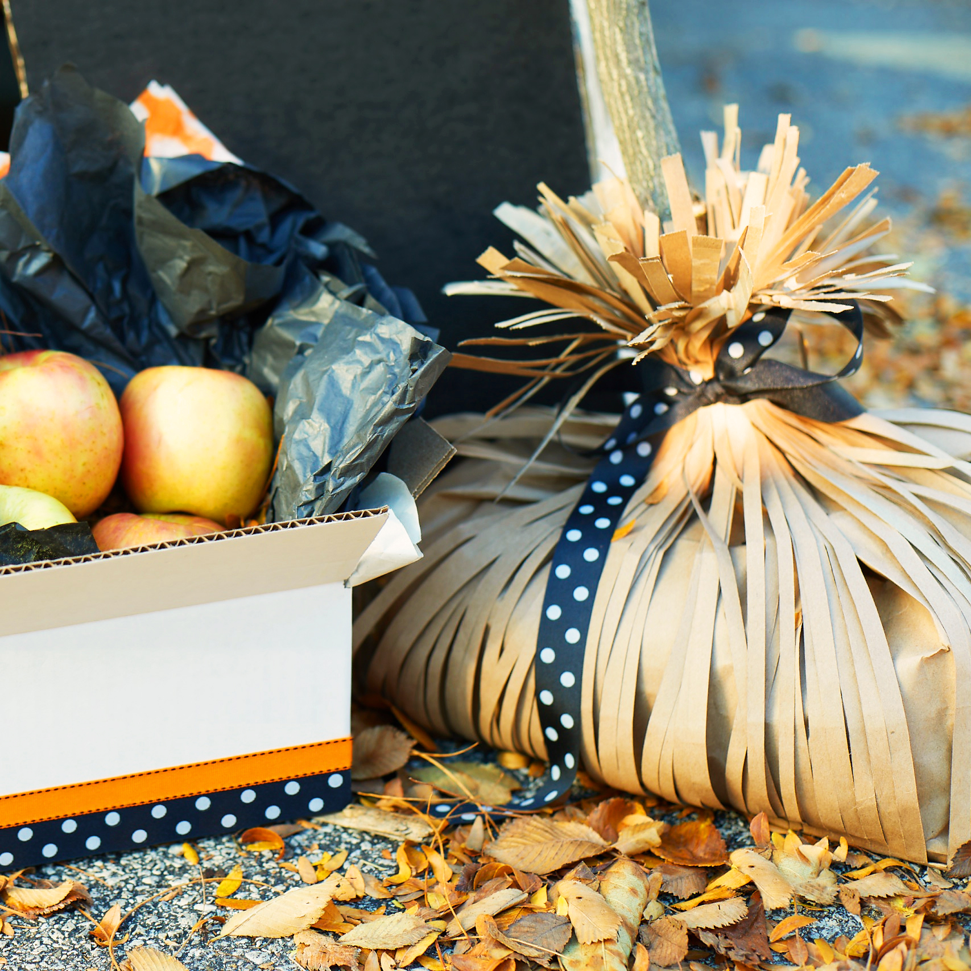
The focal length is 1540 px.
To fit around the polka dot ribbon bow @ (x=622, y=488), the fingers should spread 1.9 cm.
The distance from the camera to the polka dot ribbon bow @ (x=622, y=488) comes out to 68.0 cm.
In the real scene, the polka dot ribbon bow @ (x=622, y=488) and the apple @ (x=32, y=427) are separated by 26.0 cm, point to point.
